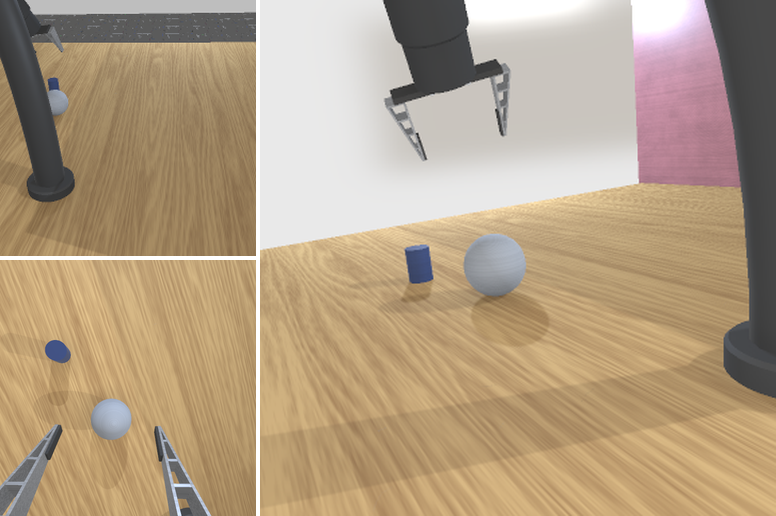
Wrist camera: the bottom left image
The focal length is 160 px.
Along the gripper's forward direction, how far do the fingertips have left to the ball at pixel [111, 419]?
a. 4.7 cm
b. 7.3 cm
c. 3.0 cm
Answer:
b. 7.3 cm
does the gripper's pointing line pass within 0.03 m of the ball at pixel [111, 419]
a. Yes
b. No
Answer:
b. No
